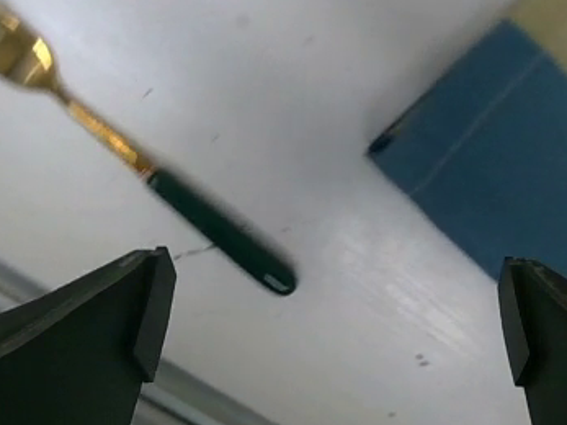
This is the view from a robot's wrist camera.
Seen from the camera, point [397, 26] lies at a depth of 24.7 centimetres.
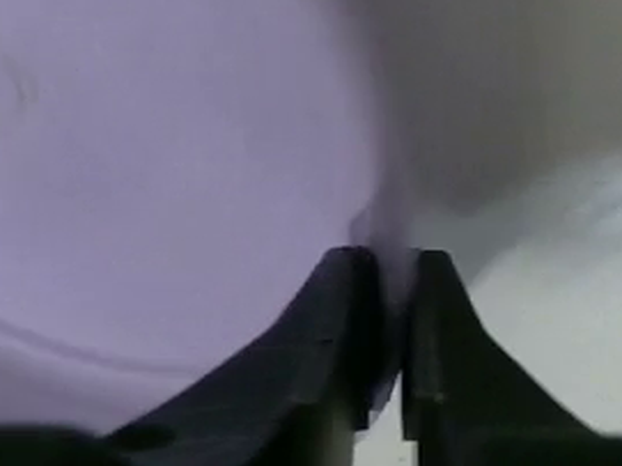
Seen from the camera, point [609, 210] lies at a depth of 13.9 centimetres.
